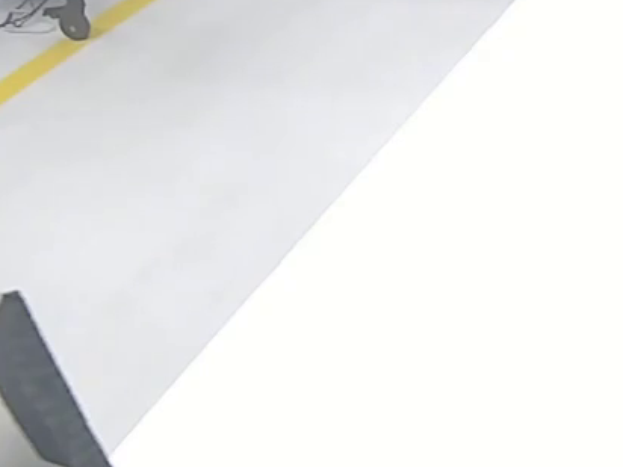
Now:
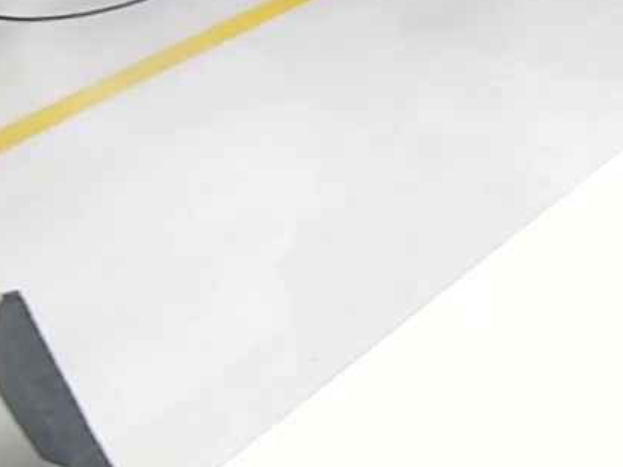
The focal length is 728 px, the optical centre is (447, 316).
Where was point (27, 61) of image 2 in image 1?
out of view
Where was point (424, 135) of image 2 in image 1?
[209, 184]
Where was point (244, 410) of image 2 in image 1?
out of view
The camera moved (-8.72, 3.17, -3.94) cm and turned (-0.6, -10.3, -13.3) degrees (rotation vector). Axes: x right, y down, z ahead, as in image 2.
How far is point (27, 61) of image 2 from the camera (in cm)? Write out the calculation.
Same point in image 1: out of view, so can't triangulate
Depth by eye ≈ 186.0 cm
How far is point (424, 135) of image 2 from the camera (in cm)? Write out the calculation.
Same point in image 1: (209, 184)
Lens distortion: small
Without the rotation = (209, 184) rotated by (0.6, 10.3, 13.3) degrees = (381, 146)
Disparity in x = 381 - 424 = -43 px
Pixels from centre = 381 - 447 = -66 px
Depth = (focal length * move right - pixels from centre * move ahead) / disparity = (728 * (-8.72) - (-66) * (-3.94)) / (-43) = (-6348.16 - 260.04) / (-43) = -6608.2 / (-43) = 153.7 cm
